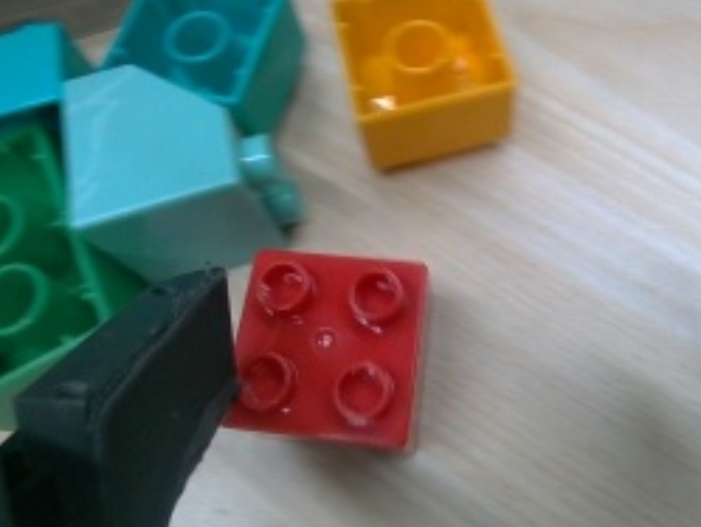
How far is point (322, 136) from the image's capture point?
14.3 centimetres

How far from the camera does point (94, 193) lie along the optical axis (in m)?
0.11

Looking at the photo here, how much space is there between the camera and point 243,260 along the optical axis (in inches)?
5.19

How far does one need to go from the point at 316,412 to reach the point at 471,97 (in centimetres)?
6.4

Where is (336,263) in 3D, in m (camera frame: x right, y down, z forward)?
(-0.002, 0.000, 0.111)

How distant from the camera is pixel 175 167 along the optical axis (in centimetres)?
10.9

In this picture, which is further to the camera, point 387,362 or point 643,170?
point 643,170

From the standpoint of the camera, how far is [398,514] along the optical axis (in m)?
0.11

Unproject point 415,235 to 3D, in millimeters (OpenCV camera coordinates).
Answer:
(14, -6, 130)

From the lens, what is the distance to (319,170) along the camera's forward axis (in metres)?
0.14

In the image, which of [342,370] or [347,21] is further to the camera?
[347,21]

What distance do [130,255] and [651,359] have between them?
10.0 cm

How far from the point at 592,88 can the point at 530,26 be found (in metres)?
0.02

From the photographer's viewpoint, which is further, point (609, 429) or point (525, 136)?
point (525, 136)

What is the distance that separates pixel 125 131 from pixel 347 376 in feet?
0.19

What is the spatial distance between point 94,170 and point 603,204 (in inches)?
3.89

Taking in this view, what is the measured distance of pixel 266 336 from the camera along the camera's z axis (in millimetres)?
104

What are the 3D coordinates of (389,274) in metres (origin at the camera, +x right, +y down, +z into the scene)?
(0.007, 0.002, 0.105)

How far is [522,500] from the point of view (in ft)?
0.35

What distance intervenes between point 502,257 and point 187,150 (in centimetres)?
6.4

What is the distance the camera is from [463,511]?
0.357 ft
